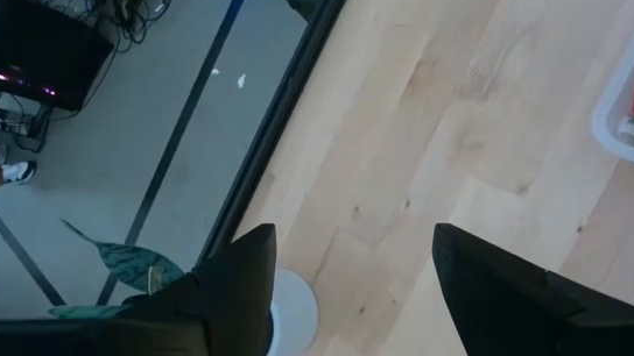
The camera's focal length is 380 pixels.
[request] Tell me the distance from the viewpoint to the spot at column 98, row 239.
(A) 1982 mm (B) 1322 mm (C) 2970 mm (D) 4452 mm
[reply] (A)
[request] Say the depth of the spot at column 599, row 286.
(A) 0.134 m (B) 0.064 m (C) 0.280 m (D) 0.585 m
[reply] (C)
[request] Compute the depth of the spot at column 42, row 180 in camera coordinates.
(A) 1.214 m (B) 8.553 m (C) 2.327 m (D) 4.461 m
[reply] (C)
